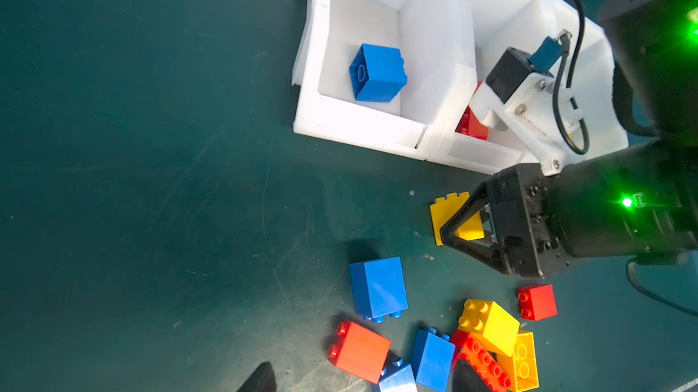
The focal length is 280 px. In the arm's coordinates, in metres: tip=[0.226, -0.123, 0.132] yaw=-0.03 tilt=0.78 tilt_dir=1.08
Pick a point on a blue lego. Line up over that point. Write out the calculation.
Blue lego: pixel (377, 72)
Where the gripper would land: (293, 314)
Gap right in the image ≈ 0.055 m
Gap up in the image ≈ 0.186 m
Image right, in the arm's axes = (cos(yaw), sin(yaw)) = (cos(-0.03), sin(-0.03)) = (1.000, -0.030)
Image up, in the arm's axes = (-sin(yaw), cos(yaw)) = (0.030, 1.000)
Move = gap right × image right + gap up × image up = 0.055 × (1.000, -0.030) + 0.186 × (0.030, 1.000) = (0.061, 0.184) m
New position = tip + move = (0.226, -0.123) + (0.061, 0.184) = (0.287, 0.061) m
Length of the move = √(0.061² + 0.184²) = 0.194 m
Lined up before moving (within 0.02 m)? 0.194 ≥ 0.02, so no
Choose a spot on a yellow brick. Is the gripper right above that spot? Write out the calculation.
Yellow brick: pixel (487, 321)
Where the gripper would land: (293, 314)
Gap right in the image ≈ 0.164 m
Gap up in the image ≈ -0.011 m
Image right, in the arm's axes = (cos(yaw), sin(yaw)) = (cos(-0.03), sin(-0.03)) = (1.000, -0.030)
Image up, in the arm's axes = (-sin(yaw), cos(yaw)) = (0.030, 1.000)
Move = gap right × image right + gap up × image up = 0.164 × (1.000, -0.030) + (-0.011) × (0.030, 1.000) = (0.164, -0.016) m
New position = tip + move = (0.226, -0.123) + (0.164, -0.016) = (0.390, -0.139) m
Length of the move = √(0.164² + (-0.016)²) = 0.165 m
Lined up (within 0.02 m)? 0.165 ≥ 0.02, so no
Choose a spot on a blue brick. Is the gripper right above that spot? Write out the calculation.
Blue brick: pixel (435, 350)
Where the gripper would land: (293, 314)
Gap right in the image ≈ 0.118 m
Gap up in the image ≈ -0.032 m
Image right, in the arm's axes = (cos(yaw), sin(yaw)) = (cos(-0.03), sin(-0.03)) = (1.000, -0.030)
Image up, in the arm's axes = (-sin(yaw), cos(yaw)) = (0.030, 1.000)
Move = gap right × image right + gap up × image up = 0.118 × (1.000, -0.030) + (-0.032) × (0.030, 1.000) = (0.117, -0.036) m
New position = tip + move = (0.226, -0.123) + (0.117, -0.036) = (0.343, -0.159) m
Length of the move = √(0.117² + (-0.036)²) = 0.122 m
Lined up (within 0.02 m)? 0.122 ≥ 0.02, so no
